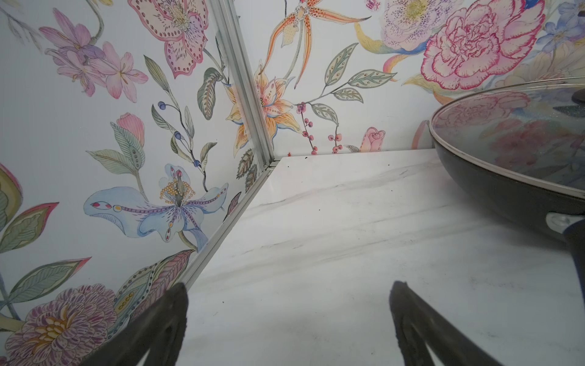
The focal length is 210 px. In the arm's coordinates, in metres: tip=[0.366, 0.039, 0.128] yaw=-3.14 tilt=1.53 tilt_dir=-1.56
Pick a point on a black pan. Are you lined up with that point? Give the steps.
Black pan: pixel (522, 117)
Spot straight below the gripper: below the picture
Gap right in the picture ~ 0.349 m
Gap up in the picture ~ 0.252 m
Picture right, in the arm's axes = (cos(yaw), sin(yaw)) = (cos(-3.14), sin(-3.14)) = (-1.000, -0.002)
Picture up, in the arm's axes = (-sin(yaw), cos(yaw)) = (0.002, -1.000)
Move = gap right * picture right + gap up * picture up = 0.349 * (-1.000, -0.002) + 0.252 * (0.002, -1.000) = (-0.348, -0.253) m
Target = tip + move = (0.366, 0.039) + (-0.348, -0.253) = (0.018, -0.214) m
Distance to move = sqrt((-0.348)**2 + (-0.253)**2) = 0.430 m
Lined up (within 0.02 m)? 0.430 >= 0.02, so no
